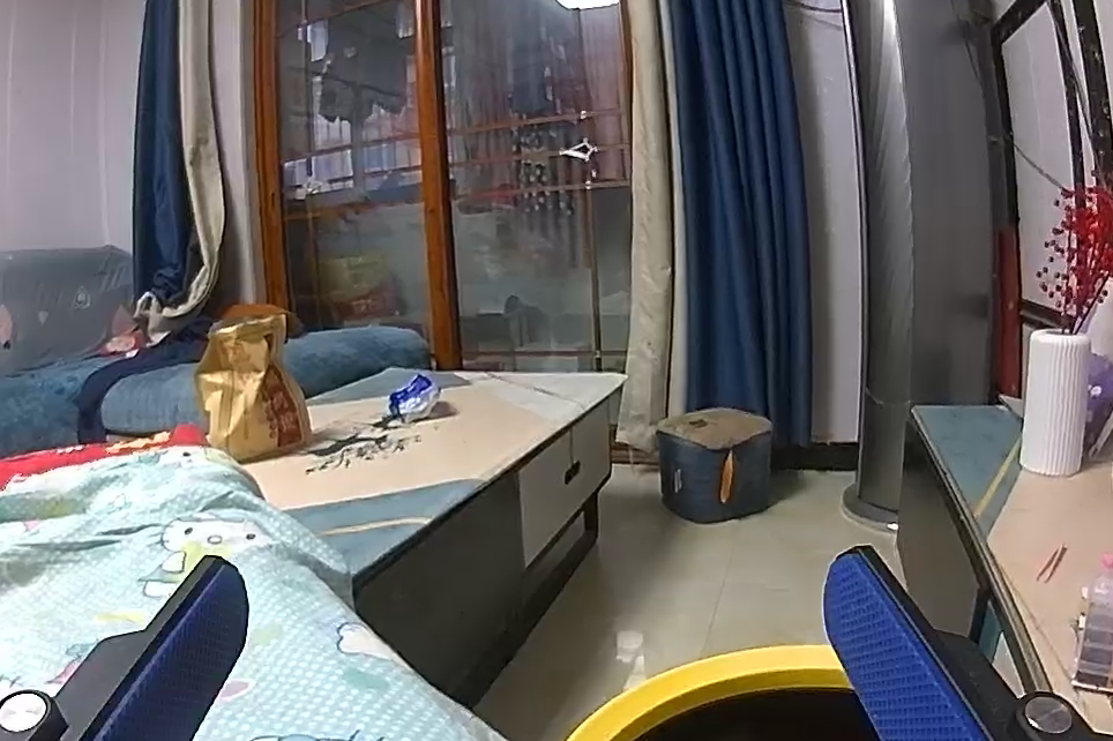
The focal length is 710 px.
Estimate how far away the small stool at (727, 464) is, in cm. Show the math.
Physical span ~ 31.4 cm
Edge pixels: (658, 469), (771, 461)
Apparent span = sqrt((771 - 658)**2 + (469 - 461)**2) = 113 px
Distance from the camera = focal length * physical span / apparent span = 710 * 31.4 / 113 = 197.3 cm
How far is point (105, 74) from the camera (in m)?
3.088
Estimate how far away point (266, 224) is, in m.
2.924
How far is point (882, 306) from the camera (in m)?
1.653
